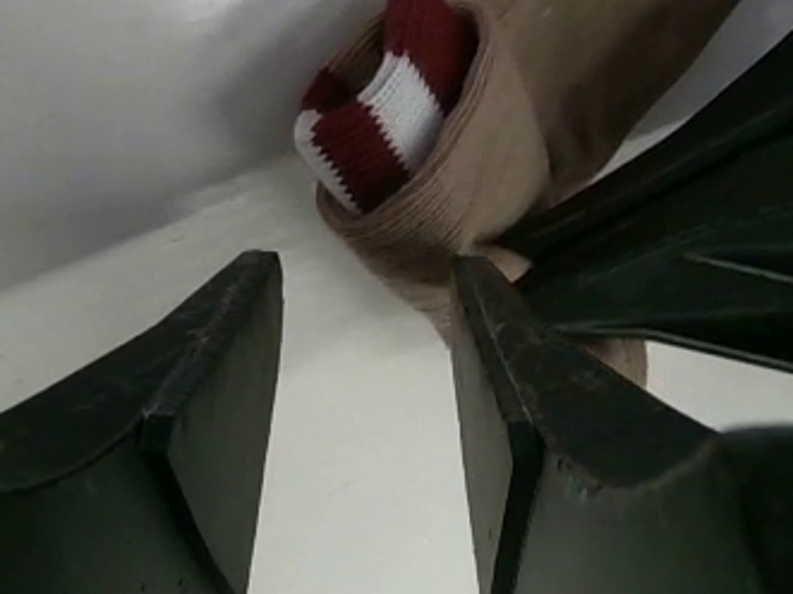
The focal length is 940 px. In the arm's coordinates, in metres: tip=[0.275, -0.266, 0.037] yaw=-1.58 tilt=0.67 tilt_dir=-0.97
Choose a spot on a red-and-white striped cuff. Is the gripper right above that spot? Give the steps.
Red-and-white striped cuff: pixel (362, 140)
Spot straight below the gripper: (332, 239)
Gap right in the image ≈ 0.005 m
Gap up in the image ≈ 0.019 m
Image right, in the arm's axes = (cos(yaw), sin(yaw)) = (cos(-1.58), sin(-1.58)) = (-0.009, -1.000)
Image up, in the arm's axes = (-sin(yaw), cos(yaw)) = (1.000, -0.009)
Move = gap right × image right + gap up × image up = 0.005 × (-0.009, -1.000) + 0.019 × (1.000, -0.009) = (0.019, -0.005) m
New position = tip + move = (0.275, -0.266) + (0.019, -0.005) = (0.294, -0.271) m
Length of the move = √(0.019² + (-0.005)²) = 0.01965 m
Lined up (within 0.02 m)? 0.01965 < 0.02, so yes
